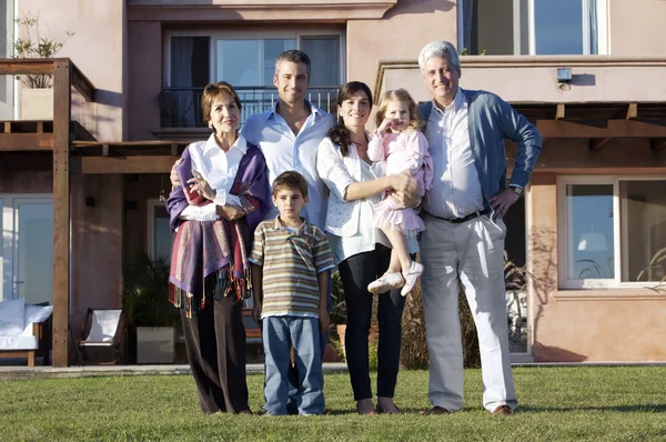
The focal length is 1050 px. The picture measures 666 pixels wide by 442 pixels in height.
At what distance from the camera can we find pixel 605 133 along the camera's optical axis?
1403 centimetres

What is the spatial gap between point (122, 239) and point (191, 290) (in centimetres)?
1048

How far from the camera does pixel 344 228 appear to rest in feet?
20.0

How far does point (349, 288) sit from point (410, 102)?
113 cm

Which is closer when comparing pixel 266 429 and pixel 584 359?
pixel 266 429

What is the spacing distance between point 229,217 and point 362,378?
1220mm

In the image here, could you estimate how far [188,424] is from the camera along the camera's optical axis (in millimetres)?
5473

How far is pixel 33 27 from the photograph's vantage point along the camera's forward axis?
634 inches

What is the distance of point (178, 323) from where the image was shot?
15586 millimetres

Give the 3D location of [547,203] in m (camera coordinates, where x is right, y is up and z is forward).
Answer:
(3.13, 0.25, 15.25)

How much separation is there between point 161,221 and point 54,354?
12.3 feet

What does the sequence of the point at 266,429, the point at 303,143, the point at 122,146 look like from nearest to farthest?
the point at 266,429 → the point at 303,143 → the point at 122,146

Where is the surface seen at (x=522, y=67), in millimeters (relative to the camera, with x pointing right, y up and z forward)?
(2696, 2190, 14906)

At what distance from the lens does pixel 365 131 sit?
6.34m

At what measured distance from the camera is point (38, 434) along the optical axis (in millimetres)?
5504

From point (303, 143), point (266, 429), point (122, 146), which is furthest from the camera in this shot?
point (122, 146)

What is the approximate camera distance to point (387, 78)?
14.4 meters

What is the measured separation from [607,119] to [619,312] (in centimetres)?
287

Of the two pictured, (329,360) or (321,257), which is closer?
(321,257)

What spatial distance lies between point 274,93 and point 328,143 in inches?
423

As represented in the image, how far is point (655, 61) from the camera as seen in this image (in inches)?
587

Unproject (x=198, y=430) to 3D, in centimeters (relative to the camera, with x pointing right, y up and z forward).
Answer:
(-69, -107, 534)
